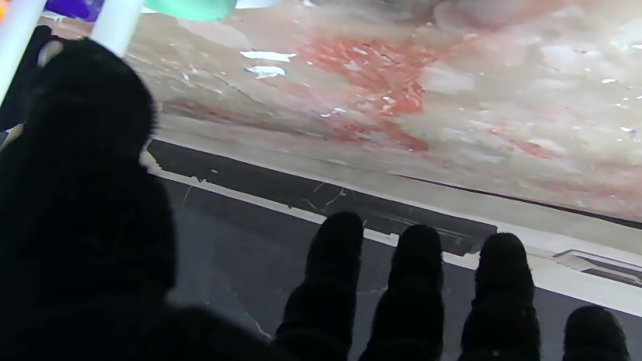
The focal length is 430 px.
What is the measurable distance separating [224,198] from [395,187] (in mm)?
278

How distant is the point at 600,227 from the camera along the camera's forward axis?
0.45 meters

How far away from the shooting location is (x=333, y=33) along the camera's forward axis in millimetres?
205

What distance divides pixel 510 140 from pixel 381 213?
1.012 ft

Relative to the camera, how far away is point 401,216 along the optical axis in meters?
0.56

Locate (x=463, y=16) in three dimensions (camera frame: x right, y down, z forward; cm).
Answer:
(5.4, -6.2, 15.7)

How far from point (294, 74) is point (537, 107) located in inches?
5.89

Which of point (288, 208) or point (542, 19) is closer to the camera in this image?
point (542, 19)

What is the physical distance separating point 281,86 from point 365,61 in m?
0.10

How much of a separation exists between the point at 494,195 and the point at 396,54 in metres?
0.36

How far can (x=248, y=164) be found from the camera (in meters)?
0.70

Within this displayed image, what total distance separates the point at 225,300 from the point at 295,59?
45.3cm

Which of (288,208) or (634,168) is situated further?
(288,208)

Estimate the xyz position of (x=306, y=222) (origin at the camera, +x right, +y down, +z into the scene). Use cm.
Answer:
(-1.8, 6.0, 62.1)

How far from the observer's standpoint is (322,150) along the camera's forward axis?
0.56 m

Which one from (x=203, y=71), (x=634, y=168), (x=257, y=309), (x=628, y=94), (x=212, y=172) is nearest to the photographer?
(x=628, y=94)

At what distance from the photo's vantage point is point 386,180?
0.59m

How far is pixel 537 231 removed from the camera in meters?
0.48

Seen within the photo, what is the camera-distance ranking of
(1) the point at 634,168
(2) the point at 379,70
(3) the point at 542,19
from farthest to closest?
(1) the point at 634,168
(2) the point at 379,70
(3) the point at 542,19

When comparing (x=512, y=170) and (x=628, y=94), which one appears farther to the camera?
(x=512, y=170)

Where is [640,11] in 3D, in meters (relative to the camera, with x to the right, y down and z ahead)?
(0.102, -0.054, 0.125)

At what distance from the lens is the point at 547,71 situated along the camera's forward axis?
178 mm

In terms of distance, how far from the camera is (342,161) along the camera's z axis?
59.6 centimetres
